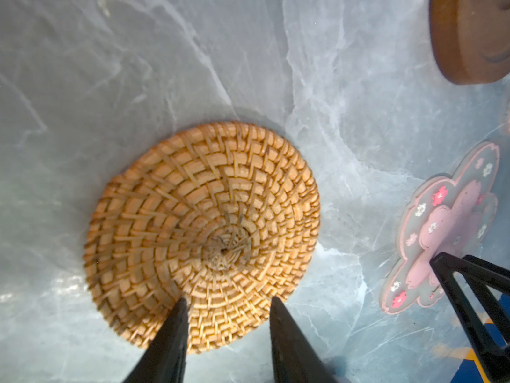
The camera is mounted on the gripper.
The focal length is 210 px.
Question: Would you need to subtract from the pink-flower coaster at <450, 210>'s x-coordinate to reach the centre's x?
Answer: yes

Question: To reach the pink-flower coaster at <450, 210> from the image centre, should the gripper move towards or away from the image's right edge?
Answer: towards

